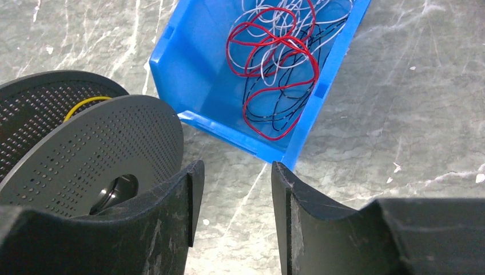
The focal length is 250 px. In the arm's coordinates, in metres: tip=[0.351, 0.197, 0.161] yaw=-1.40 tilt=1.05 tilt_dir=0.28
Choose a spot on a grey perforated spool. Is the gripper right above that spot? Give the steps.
Grey perforated spool: pixel (120, 140)
Where the gripper would land: (267, 173)
Error right in the image ≈ -0.095 m
Error up in the image ≈ 0.022 m
Image right, in the arm's axes = (cos(yaw), sin(yaw)) = (cos(-1.40), sin(-1.40)) = (0.170, -0.985)
Image up, in the arm's axes = (-sin(yaw), cos(yaw)) = (0.985, 0.170)
Move = error right × image right + error up × image up = -0.095 × (0.170, -0.985) + 0.022 × (0.985, 0.170) = (0.006, 0.097) m
Target = tip + move = (0.351, 0.197) + (0.006, 0.097) = (0.357, 0.294) m
Distance to move = √(0.006² + 0.097²) = 0.097 m
Lined up (within 0.02 m)? 0.097 ≥ 0.02, so no
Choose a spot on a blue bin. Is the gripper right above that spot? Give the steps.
Blue bin: pixel (197, 84)
Where the gripper would land: (267, 173)
Error right in the image ≈ -0.074 m
Error up in the image ≈ 0.100 m
Image right, in the arm's axes = (cos(yaw), sin(yaw)) = (cos(-1.40), sin(-1.40)) = (0.170, -0.985)
Image up, in the arm's axes = (-sin(yaw), cos(yaw)) = (0.985, 0.170)
Move = error right × image right + error up × image up = -0.074 × (0.170, -0.985) + 0.100 × (0.985, 0.170) = (0.086, 0.090) m
Target = tip + move = (0.351, 0.197) + (0.086, 0.090) = (0.437, 0.287) m
Distance to move = √(0.086² + 0.090²) = 0.124 m
Lined up (within 0.02 m)? 0.124 ≥ 0.02, so no
